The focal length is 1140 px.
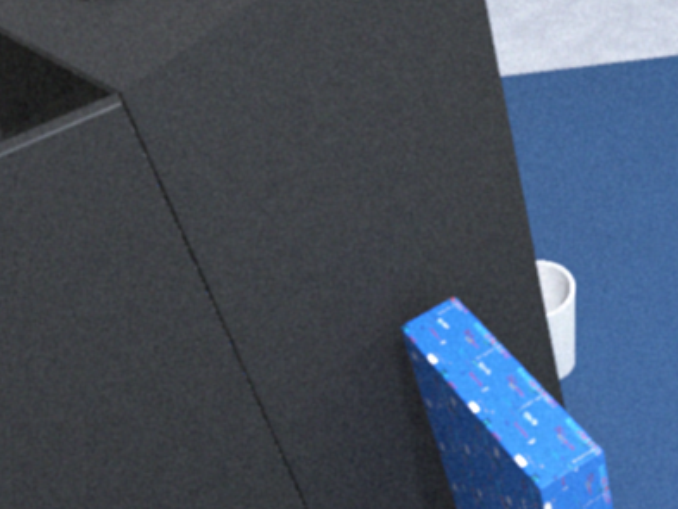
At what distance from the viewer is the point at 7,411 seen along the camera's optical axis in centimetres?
77.8

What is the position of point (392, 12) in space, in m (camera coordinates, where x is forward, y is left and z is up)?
(0.805, -0.038, 0.170)

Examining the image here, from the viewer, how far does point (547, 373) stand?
3.728 feet

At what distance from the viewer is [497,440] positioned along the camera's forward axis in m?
0.82

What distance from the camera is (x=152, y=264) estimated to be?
74.8 centimetres

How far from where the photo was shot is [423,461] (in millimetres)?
1051

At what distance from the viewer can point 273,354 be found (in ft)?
2.82

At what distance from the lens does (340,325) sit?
900 mm

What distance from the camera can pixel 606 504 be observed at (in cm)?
82.8

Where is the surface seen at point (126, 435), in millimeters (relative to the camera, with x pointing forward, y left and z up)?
(830, 154, -132)

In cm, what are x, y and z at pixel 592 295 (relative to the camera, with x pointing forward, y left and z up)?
(131.4, -28.5, -4.6)

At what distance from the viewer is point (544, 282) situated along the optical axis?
4.028ft
